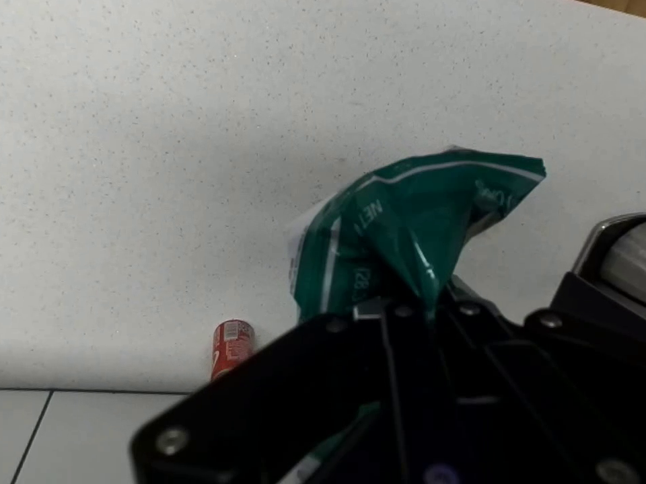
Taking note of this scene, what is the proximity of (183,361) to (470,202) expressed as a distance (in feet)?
2.123

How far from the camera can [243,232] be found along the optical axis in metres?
0.636

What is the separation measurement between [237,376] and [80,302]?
2.034ft

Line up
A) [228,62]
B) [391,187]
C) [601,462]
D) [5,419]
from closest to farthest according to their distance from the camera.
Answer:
1. [601,462]
2. [391,187]
3. [228,62]
4. [5,419]

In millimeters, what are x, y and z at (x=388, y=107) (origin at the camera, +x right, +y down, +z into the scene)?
(80, -163, 595)

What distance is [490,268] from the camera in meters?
0.734

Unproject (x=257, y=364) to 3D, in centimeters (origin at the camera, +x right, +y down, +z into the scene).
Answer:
(-1.4, 2.6, 10.5)

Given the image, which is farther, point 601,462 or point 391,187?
point 391,187

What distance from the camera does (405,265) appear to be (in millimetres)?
137

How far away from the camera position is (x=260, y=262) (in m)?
0.661

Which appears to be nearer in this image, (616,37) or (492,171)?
(492,171)

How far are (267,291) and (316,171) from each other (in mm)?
186

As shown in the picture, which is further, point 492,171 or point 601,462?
point 492,171

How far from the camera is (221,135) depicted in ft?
1.883

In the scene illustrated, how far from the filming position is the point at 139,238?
2.019 ft

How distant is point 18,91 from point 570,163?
68.3 centimetres

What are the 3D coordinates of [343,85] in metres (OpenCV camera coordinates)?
(0.024, -0.184, 0.572)

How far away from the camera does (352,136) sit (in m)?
0.603

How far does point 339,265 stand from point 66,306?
1.965ft

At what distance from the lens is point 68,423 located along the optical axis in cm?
65.3

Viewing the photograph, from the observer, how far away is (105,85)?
1.732 feet

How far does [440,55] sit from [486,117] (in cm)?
10.4

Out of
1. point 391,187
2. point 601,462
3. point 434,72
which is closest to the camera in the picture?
point 601,462
